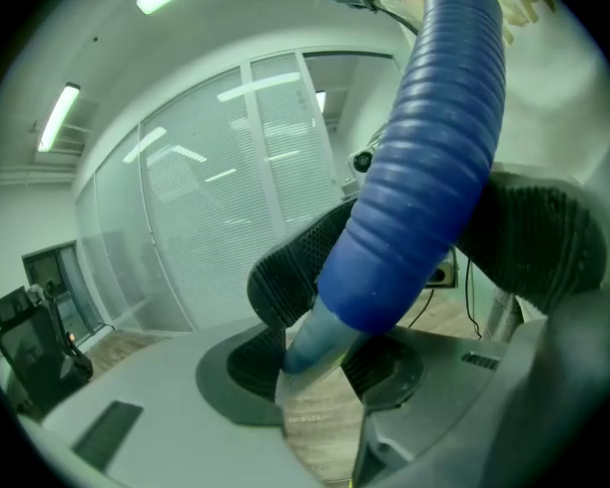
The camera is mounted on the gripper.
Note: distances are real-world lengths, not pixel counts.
(1) Compute the norm of the vector from pixel [212, 296] to pixel [301, 165]. Spell it out.
Solution: fifty-five inches
(2) Along the viewing direction, how far away is pixel [224, 177]? Spell it out.
Solution: forty inches
(3) At what distance from the camera does pixel [380, 113] appear? Spell it out.
Solution: eighty-one inches
(4) Quick one: depth of pixel [212, 296]? Spell it out.
Solution: fifty inches
(5) Could you estimate how far pixel [263, 213] is from the camera? Spell it out.
Solution: forty-three inches
